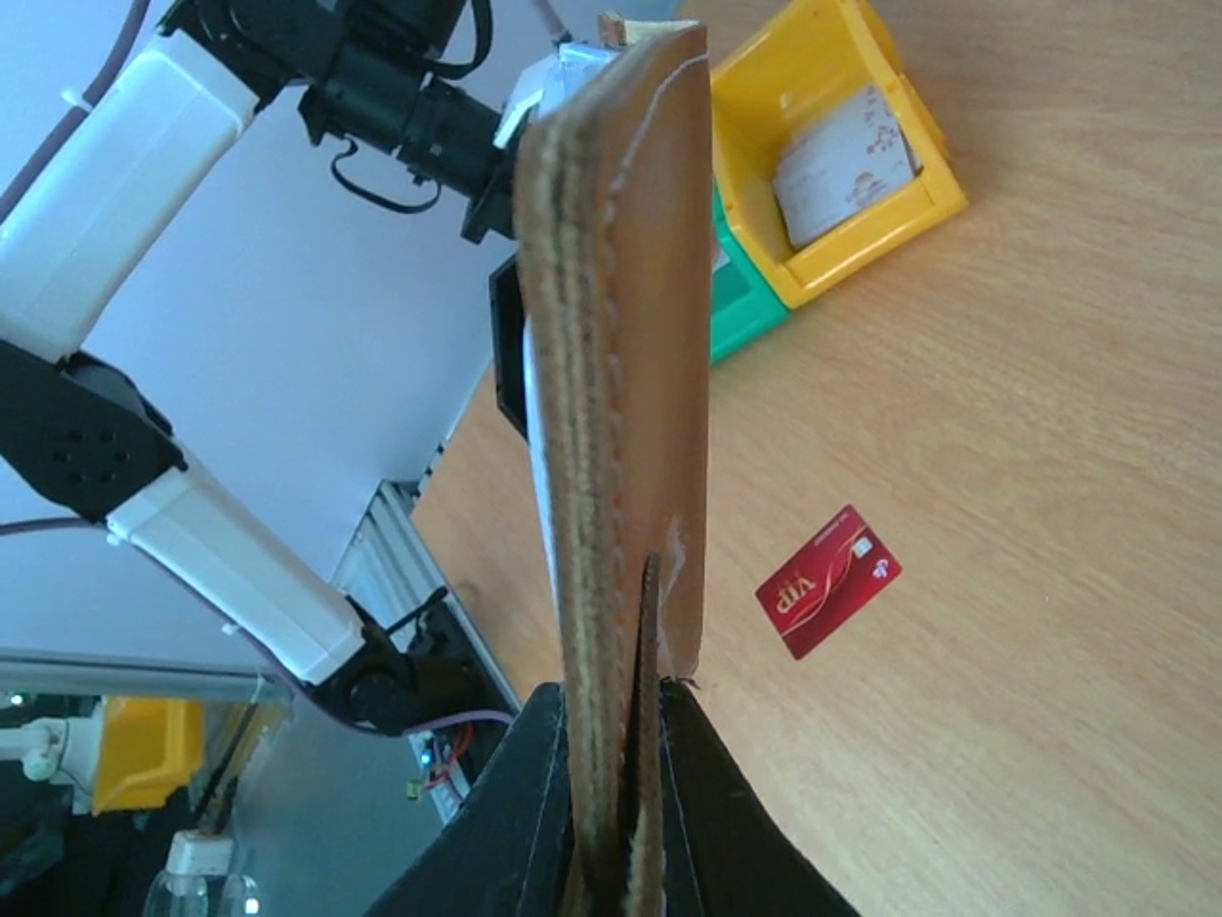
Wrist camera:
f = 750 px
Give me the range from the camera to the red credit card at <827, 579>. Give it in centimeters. 44.9 cm
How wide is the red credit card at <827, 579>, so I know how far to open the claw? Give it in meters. 0.051 m
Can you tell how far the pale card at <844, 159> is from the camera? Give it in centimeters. 49.3 cm
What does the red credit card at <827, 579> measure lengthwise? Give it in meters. 0.084 m
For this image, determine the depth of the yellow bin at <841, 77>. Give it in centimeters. 51.4 cm
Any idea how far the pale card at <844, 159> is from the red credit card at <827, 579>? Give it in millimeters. 274 mm
